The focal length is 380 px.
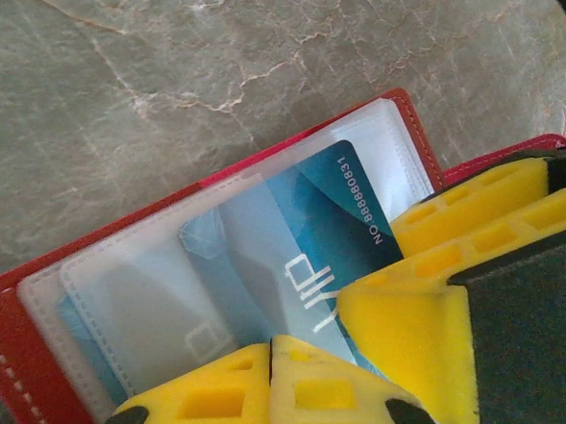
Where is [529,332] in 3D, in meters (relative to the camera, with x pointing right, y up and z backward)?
(0.045, -0.022, -0.068)

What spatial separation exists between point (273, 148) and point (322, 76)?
0.04 m

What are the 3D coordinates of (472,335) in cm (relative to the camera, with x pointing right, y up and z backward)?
(3.6, -2.3, -7.1)

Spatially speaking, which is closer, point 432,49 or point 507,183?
point 507,183

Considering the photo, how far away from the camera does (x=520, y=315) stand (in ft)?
0.22

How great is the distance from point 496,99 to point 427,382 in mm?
198

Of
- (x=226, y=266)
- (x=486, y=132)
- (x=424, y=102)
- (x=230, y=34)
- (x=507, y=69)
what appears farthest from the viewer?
(x=507, y=69)

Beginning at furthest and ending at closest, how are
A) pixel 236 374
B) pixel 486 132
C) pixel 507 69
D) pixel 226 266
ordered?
pixel 507 69, pixel 486 132, pixel 226 266, pixel 236 374

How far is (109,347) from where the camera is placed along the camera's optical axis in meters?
0.08

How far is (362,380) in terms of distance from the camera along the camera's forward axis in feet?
0.23

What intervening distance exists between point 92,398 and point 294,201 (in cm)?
6.4

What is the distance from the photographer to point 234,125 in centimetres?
11.5

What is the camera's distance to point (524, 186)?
0.10m

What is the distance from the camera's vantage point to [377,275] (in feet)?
0.31

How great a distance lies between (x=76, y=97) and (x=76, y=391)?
67 mm

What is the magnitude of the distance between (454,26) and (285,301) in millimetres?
191

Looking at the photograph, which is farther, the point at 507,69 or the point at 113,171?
the point at 507,69

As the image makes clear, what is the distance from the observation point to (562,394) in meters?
0.07

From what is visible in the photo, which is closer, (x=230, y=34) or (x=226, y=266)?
(x=226, y=266)

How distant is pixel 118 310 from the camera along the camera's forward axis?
0.08 metres

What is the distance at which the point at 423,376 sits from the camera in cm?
8.1

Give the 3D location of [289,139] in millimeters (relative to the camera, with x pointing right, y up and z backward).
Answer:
(2, 24, -125)

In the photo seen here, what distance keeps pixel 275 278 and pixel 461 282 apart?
1.72 inches
